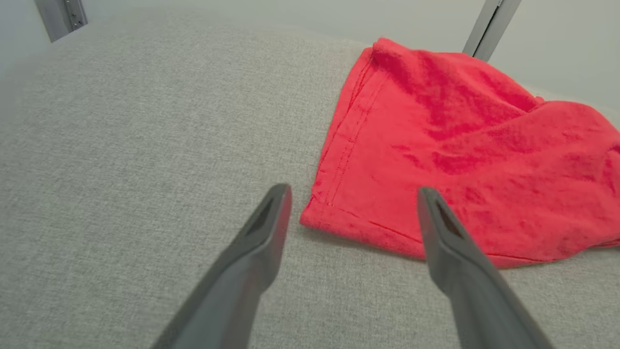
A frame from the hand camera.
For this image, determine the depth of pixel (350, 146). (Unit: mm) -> 251 mm.
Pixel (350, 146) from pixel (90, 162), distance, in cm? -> 18.1 cm.
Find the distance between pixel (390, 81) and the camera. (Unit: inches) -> 13.3 in.
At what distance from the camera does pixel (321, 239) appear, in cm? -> 19.8 cm.
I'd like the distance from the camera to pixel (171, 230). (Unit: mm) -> 192 mm.
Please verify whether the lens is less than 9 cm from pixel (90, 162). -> No.
